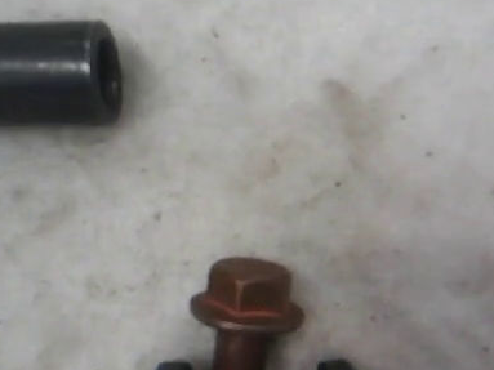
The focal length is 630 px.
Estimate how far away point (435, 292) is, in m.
0.119
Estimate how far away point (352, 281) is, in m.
0.119
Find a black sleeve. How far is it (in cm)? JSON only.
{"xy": [4, 72], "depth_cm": 10.4}
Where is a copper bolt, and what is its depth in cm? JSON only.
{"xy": [244, 306], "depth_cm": 10.5}
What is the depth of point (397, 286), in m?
0.119
